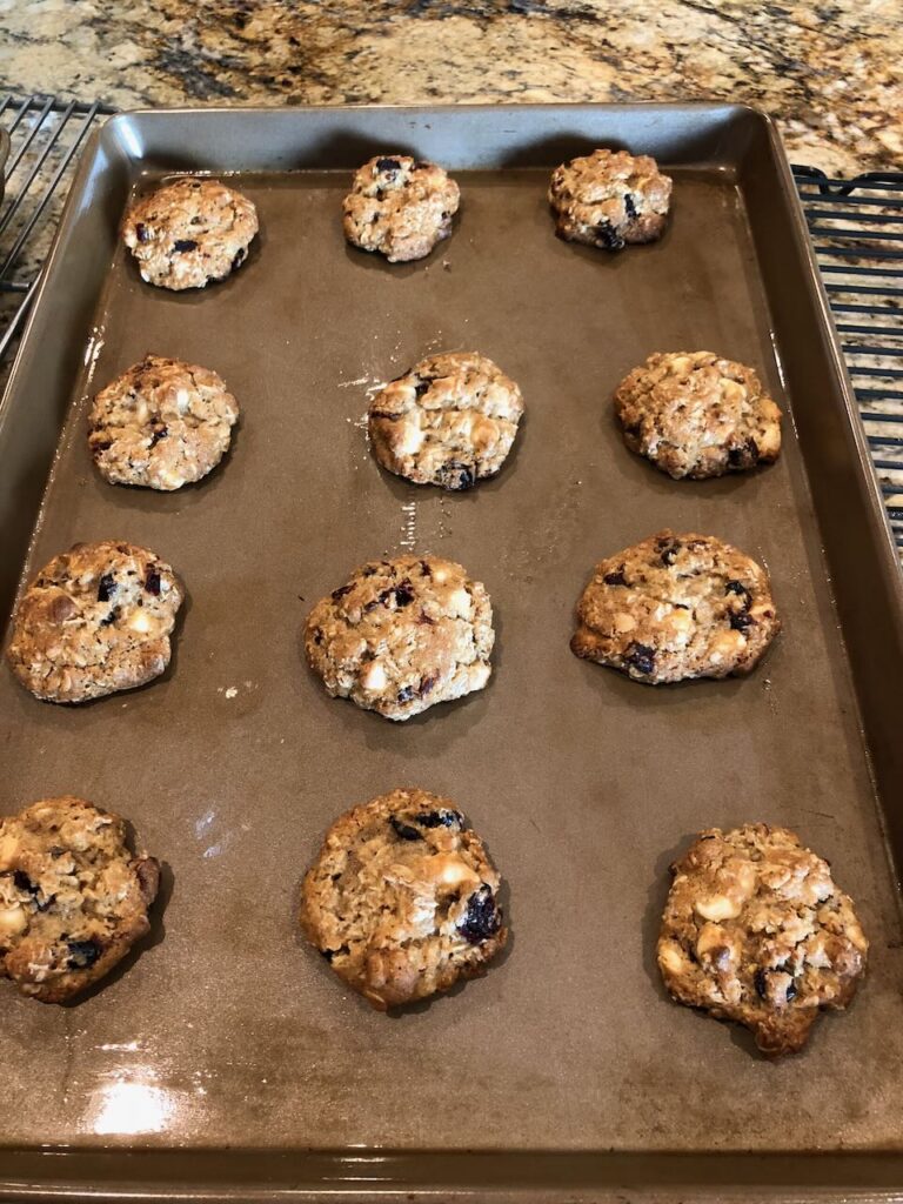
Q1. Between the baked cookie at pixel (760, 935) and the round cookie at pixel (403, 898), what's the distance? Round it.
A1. About 0.11 metres

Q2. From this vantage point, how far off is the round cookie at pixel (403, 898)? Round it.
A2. About 0.37 metres

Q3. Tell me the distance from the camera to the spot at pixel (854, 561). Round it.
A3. About 0.43 metres

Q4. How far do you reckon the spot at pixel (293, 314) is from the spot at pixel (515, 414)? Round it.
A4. About 0.11 metres

